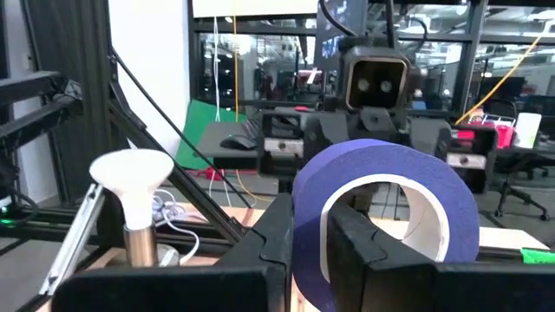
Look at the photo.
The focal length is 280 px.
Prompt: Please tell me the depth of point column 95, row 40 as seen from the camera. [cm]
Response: 34.8 centimeters

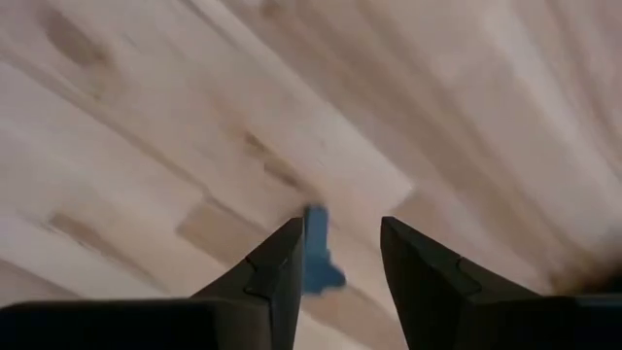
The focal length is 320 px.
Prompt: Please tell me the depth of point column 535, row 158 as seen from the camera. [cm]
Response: 20.7 centimeters

